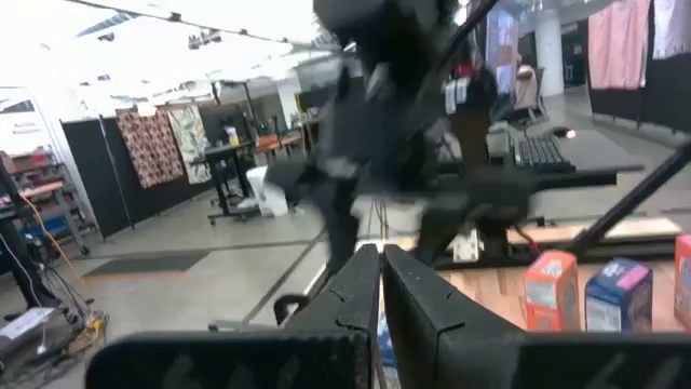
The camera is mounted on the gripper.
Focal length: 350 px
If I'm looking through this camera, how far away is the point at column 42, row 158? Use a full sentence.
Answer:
In camera coordinates, the point at column 42, row 158 has a depth of 4.39 metres.
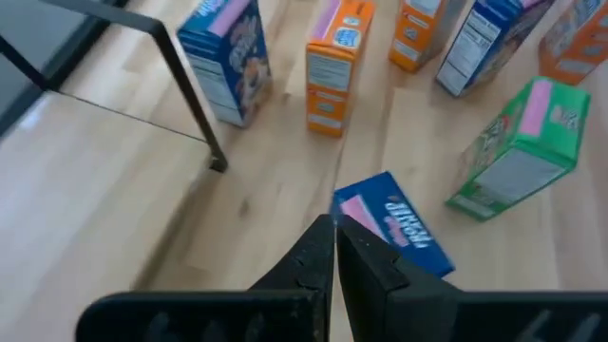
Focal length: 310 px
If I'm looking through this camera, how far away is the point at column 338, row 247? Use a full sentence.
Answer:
In camera coordinates, the point at column 338, row 247 has a depth of 0.09 metres.
